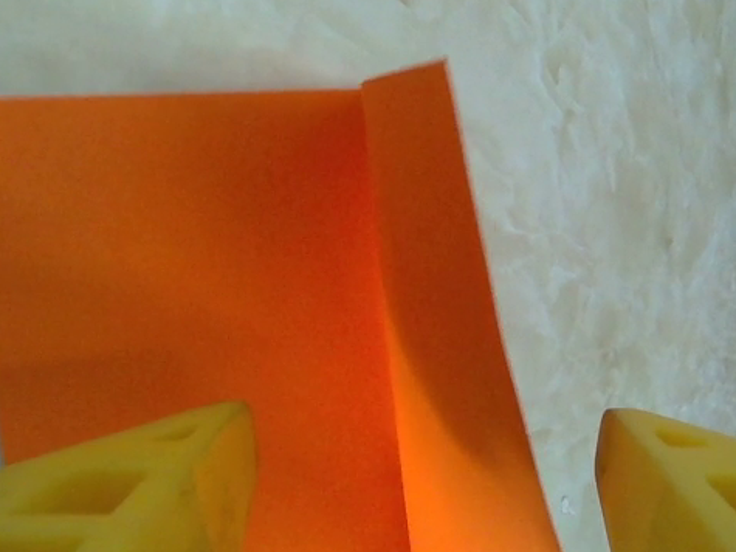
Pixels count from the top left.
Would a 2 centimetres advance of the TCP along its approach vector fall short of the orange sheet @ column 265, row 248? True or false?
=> true
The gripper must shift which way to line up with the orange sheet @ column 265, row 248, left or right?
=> left
